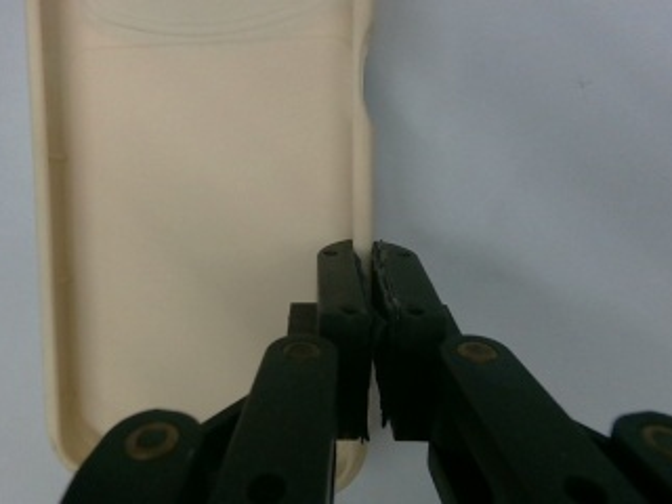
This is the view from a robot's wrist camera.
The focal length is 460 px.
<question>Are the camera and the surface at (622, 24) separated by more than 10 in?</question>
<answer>no</answer>
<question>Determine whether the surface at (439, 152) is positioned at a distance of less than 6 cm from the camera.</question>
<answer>no</answer>
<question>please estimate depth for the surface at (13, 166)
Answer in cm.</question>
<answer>That's 13.3 cm.</answer>
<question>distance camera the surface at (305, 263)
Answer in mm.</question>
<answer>Roughly 97 mm.</answer>
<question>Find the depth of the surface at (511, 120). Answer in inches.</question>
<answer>Roughly 4.6 in from the viewpoint.</answer>
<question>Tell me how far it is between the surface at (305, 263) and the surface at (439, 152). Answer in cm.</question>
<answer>Best guess: 5.0 cm.</answer>
